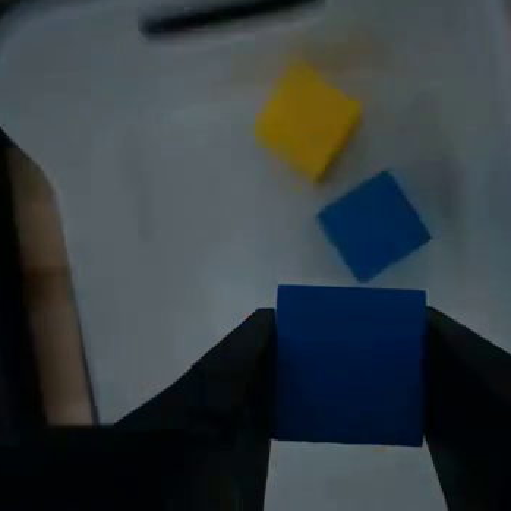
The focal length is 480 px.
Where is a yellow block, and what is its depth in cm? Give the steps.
Position in the image: (308, 117)
Edge pixels: (279, 157), (333, 84)
Apparent size = sqrt((333 - 279)^2 + (157 - 84)^2) = 91 px
Actual size: about 3.3 cm
Distance = focal length * actual size / apparent size = 480 * 3.3 / 91 = 17.4 cm
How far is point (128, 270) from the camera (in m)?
0.217
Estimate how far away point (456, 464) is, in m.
0.079
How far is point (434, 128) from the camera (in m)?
0.201
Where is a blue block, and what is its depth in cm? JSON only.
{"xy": [349, 362], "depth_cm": 9.2}
